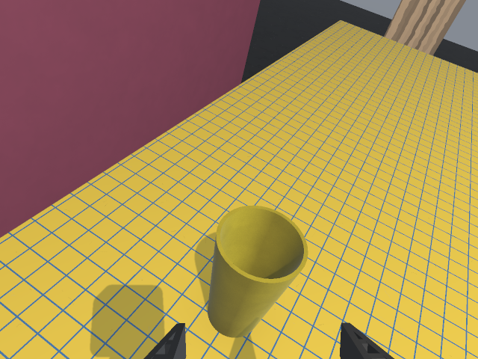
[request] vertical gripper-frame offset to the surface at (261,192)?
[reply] up by 2 millimetres
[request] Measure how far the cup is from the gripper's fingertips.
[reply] 151 millimetres
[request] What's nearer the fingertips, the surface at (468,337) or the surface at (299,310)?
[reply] the surface at (299,310)
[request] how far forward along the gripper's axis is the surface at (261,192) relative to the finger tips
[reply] 298 millimetres
